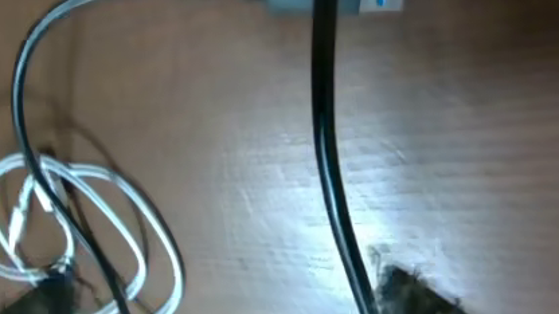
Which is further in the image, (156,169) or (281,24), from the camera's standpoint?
(156,169)

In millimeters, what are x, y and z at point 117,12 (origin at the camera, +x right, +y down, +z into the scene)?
(-62, -56, 160)

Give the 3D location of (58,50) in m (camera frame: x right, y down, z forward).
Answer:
(-0.094, -0.045, 0.173)

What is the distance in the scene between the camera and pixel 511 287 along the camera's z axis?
15.9 centimetres

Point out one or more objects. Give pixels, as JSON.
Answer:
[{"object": "long black cable", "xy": [324, 113]}]

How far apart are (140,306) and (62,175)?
7.8cm

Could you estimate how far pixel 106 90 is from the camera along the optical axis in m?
0.174

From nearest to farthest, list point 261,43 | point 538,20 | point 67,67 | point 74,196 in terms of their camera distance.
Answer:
point 538,20 → point 261,43 → point 67,67 → point 74,196

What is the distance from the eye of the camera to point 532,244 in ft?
0.498

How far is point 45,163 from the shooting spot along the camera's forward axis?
197 mm

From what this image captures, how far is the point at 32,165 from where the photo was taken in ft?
0.634

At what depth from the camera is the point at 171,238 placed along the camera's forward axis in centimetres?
19.3

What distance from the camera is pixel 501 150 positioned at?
0.144m

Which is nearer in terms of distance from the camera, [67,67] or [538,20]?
[538,20]

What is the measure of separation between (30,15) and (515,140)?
0.186m

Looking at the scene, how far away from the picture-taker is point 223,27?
0.497 feet

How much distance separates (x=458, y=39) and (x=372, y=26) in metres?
0.025

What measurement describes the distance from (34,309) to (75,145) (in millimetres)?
133
